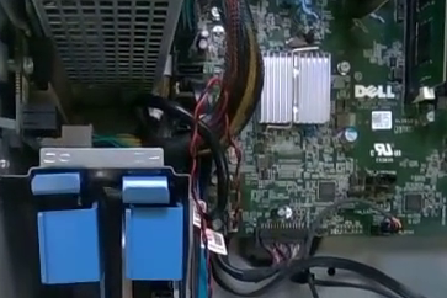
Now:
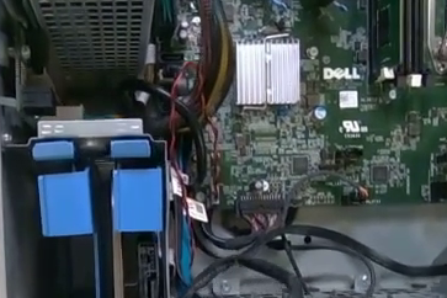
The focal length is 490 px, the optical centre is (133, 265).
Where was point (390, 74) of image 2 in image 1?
[431, 94]
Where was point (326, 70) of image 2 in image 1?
[358, 88]
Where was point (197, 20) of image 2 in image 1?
[219, 29]
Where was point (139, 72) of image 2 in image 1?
[155, 86]
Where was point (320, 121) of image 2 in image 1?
[350, 143]
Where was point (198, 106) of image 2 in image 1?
[221, 127]
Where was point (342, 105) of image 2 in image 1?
[375, 126]
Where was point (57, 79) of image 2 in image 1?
[63, 94]
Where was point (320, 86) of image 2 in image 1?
[351, 105]
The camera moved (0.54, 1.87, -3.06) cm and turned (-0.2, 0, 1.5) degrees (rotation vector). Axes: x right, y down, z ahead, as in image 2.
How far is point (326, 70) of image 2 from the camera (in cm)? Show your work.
In image 1: (358, 88)
Lens distortion: small
With the camera's turn undone = (358, 88) rotated by (0.2, 0, -1.5) degrees = (354, 80)
Shift in x = 354 − 326 = 28 px
Pixels from centre = 354 − 133 = 221 px
Depth = (focal length × move right − pixels from centre × move ahead) / shift = (490 × 0.54 − 221 × (-3.06)) / 28 = (264.6 − (-676.26)) / 28 = 940.86 / 28 = 33.6 cm
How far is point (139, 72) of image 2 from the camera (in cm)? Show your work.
In image 1: (155, 86)
Lens distortion: small
With the camera's turn undone = (155, 86) rotated by (0.2, 0, -1.5) degrees = (150, 84)
Shift in y = 84 − 72 = 12 px
Pixels from centre = 84 − 265 = -181 px
Depth = (focal length × move down − pixels from centre × move ahead) / shift = (490 × 1.87 − (-181) × (-3.06)) / 12 = (916.3 − 553.86) / 12 = 362.44 / 12 = 30.2 cm
